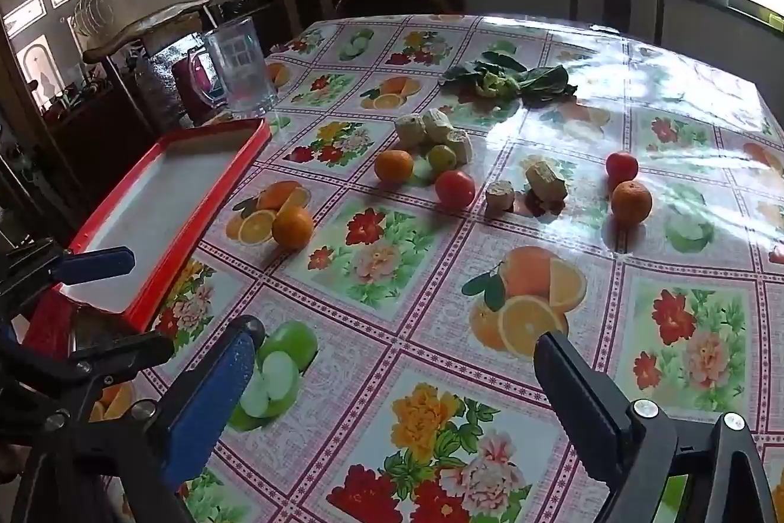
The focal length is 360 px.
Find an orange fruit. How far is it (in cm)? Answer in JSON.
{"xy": [293, 227], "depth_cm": 28.1}
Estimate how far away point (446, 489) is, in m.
0.154
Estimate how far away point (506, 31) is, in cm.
49.8
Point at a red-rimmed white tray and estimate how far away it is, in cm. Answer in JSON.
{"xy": [158, 211], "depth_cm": 37.8}
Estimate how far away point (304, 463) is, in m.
0.173
